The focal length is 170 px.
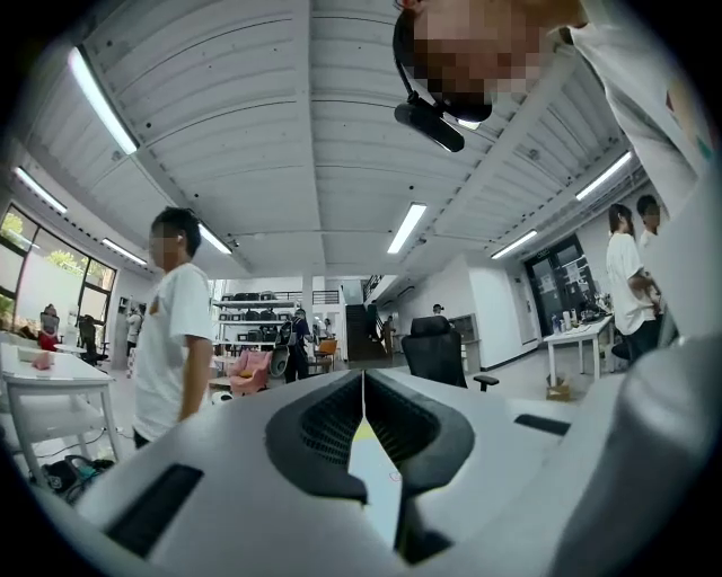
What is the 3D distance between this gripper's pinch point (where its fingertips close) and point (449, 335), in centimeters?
146.4

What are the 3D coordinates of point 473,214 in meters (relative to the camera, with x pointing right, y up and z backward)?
(1.940, 1.257, -2.508)

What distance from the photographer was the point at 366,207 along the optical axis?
2.374 metres

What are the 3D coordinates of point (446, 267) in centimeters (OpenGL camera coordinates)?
(224.6, 52.0, -420.4)

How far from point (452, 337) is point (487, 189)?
224.6cm

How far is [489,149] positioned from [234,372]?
15.312 ft

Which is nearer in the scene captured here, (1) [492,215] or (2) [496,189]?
(2) [496,189]

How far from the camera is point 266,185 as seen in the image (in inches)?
69.71

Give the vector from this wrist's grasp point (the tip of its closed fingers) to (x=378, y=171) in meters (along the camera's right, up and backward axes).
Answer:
(0.201, 1.416, -1.671)

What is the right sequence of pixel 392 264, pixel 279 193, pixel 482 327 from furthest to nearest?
pixel 392 264
pixel 482 327
pixel 279 193

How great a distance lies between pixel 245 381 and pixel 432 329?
2654 mm

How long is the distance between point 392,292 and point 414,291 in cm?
78.9

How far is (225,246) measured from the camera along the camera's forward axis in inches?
87.95

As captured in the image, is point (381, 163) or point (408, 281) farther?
point (408, 281)

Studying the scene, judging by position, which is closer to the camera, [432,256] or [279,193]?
[279,193]

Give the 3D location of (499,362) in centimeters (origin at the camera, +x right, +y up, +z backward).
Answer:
(312.0, -169.6, -304.8)

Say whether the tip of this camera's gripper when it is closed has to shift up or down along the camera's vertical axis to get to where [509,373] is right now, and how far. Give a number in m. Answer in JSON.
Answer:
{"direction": "down", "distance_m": 1.623}

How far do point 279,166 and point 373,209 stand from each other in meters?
1.396

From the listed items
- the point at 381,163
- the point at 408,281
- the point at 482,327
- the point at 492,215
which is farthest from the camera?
the point at 408,281

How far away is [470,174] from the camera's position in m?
1.734

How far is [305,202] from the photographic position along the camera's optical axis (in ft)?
7.038

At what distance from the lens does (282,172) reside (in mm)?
1654

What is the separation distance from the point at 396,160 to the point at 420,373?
214.5 centimetres

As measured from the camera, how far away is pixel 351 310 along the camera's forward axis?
5820 millimetres

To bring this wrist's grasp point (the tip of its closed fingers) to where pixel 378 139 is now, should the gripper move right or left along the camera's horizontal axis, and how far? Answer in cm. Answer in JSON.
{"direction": "right", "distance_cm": 17.0}

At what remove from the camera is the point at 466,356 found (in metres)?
3.181

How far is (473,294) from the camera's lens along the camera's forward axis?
338.1 centimetres
